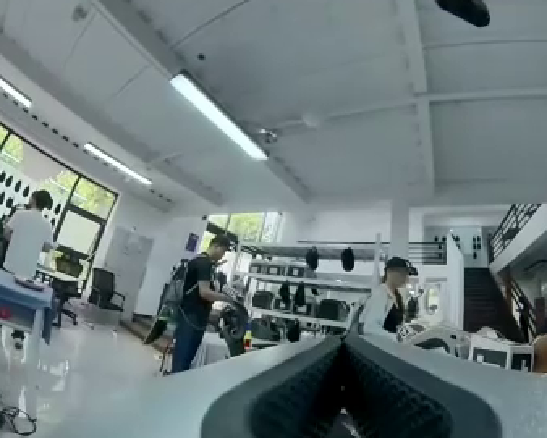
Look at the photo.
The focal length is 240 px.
Prompt: Which is nearest the camera out of pixel (280, 159) and pixel (407, 236)?
Response: pixel (407, 236)

Prompt: Estimate the real-world distance between pixel (175, 207) and pixel (481, 41). (in meters) Digits only.
Response: 6.01

Prompt: Estimate the real-world distance between pixel (228, 16) and pixel (280, 159). (in meters) Digits only.
Response: 1.85

Prompt: Which object lies further away from the lens, pixel (135, 157) or pixel (481, 41)?
Response: pixel (135, 157)

Prompt: How far does pixel (228, 16) lie from the point of view of this shot (meters)? Digits only.
Response: 1.57

Prompt: What distance is pixel (127, 235) from the camera at (meters)? Digits only.
Response: 5.00

Prompt: Calculate the distance from pixel (127, 235) to pixel (407, 236). (in meters) Digits only.
Response: 5.21

Prompt: What distance is pixel (175, 207) from the camera at (meters)? Digits only.
Response: 5.75

